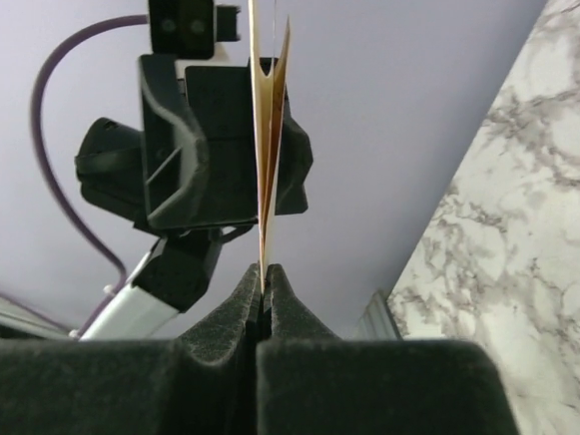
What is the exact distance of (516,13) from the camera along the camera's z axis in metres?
0.59

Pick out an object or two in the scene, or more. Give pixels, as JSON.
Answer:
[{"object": "sheet", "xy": [264, 128]}]

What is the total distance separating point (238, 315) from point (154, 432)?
0.199ft

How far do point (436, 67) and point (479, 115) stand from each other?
0.11 metres

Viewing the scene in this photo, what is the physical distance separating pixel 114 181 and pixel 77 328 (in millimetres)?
603

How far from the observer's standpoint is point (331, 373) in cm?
3.2

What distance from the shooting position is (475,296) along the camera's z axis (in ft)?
1.56

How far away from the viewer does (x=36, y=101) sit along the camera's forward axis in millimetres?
603

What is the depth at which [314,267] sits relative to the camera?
2.446ft

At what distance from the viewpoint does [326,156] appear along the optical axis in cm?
66.9

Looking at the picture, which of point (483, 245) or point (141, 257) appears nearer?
point (483, 245)

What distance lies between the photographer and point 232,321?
0.09m

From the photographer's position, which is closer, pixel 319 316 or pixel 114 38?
pixel 114 38

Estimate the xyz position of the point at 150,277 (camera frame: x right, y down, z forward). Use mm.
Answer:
(-123, 53, 342)

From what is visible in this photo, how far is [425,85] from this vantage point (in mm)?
628

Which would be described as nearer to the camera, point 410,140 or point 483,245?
point 483,245

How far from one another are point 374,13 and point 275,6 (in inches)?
5.97

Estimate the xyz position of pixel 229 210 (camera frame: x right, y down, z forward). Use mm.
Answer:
(-35, -4, 222)
